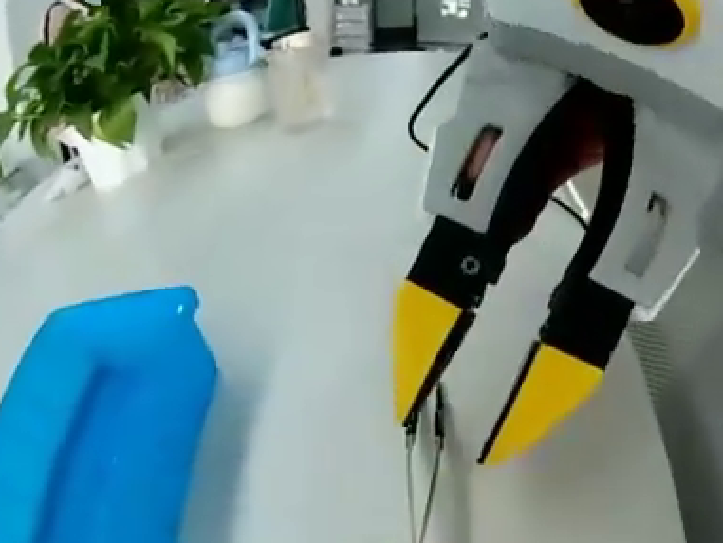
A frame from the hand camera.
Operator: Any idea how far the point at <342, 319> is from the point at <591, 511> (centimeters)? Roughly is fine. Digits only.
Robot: 17
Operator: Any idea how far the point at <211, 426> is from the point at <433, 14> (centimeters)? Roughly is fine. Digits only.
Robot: 707
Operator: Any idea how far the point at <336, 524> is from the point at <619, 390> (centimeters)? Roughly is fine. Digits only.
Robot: 16
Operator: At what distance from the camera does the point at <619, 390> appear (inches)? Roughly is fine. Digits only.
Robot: 7
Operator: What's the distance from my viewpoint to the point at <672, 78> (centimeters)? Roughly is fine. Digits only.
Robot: 7
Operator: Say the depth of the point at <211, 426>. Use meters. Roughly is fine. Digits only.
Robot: 0.19
